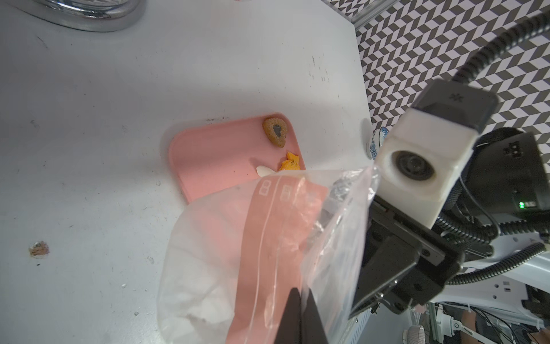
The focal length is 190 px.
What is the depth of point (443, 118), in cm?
8.2
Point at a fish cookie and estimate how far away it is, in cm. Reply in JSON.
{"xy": [290, 163], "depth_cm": 36.8}
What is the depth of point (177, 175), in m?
0.239
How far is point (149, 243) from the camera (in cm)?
21.5
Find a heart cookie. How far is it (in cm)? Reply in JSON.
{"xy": [275, 135], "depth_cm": 35.2}
